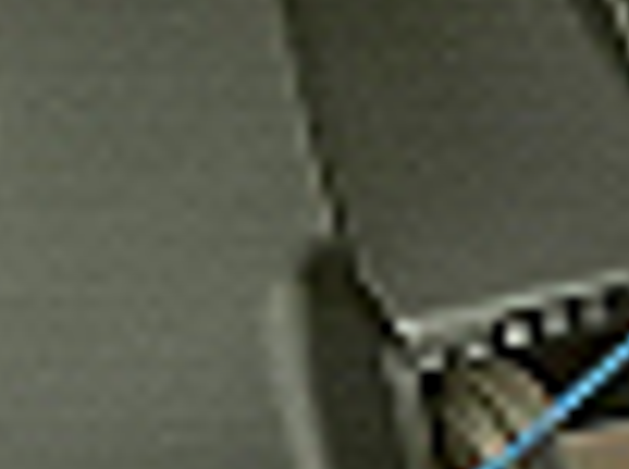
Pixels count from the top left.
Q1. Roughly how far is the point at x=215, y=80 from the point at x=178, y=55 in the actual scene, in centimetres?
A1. 1.7 cm

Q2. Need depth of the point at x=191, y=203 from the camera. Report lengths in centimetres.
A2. 42.4 cm

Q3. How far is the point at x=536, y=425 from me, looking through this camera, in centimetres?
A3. 34.7 cm

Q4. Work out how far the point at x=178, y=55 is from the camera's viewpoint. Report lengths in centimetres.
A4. 43.6 cm

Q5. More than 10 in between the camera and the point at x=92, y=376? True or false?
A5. True

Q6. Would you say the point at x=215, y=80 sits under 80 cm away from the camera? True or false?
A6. True

